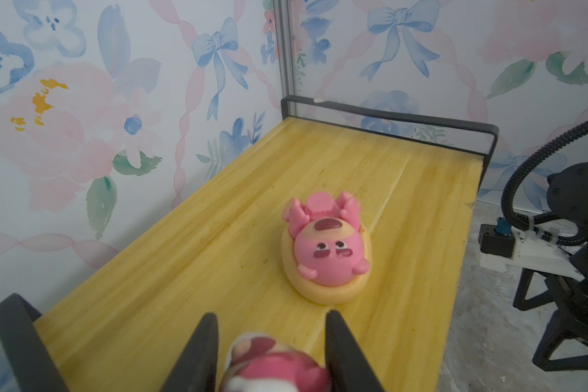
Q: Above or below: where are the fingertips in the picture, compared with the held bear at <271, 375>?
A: above
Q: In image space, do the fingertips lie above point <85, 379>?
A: yes
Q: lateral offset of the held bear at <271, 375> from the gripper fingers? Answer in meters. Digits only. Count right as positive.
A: 0.001
